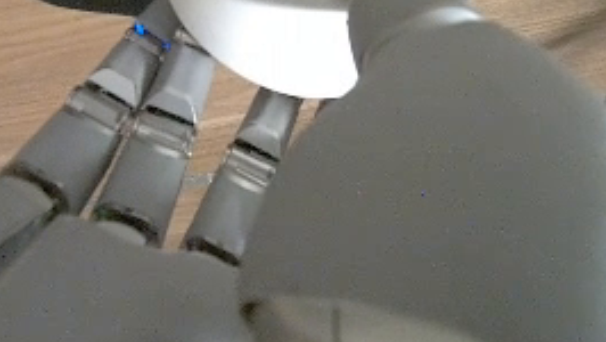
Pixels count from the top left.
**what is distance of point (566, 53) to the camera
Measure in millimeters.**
About 482 millimeters.

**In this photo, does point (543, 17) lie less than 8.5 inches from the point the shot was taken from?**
No

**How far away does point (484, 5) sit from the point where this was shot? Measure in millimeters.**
I'd say 394 millimeters.

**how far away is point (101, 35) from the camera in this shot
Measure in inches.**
Looks like 11.8 inches.

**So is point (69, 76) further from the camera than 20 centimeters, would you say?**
Yes

